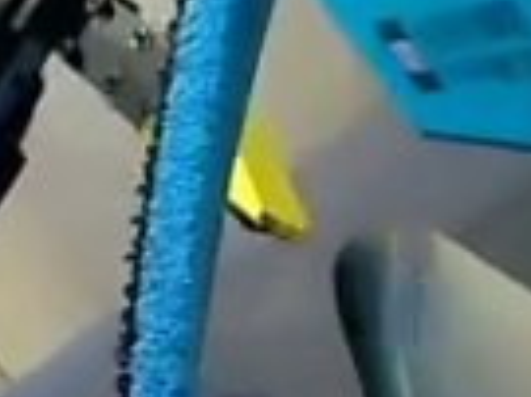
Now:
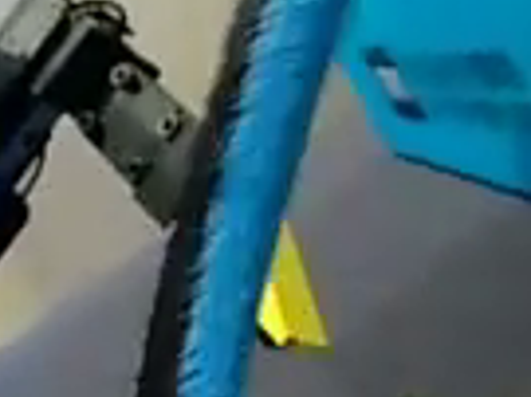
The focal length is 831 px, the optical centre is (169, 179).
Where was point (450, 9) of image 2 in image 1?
out of view
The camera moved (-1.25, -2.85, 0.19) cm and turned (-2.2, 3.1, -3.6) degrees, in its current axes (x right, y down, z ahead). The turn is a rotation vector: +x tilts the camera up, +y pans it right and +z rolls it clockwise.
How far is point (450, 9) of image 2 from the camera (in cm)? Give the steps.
Same point in image 1: out of view, so can't triangulate
Estimated depth: about 37.5 cm
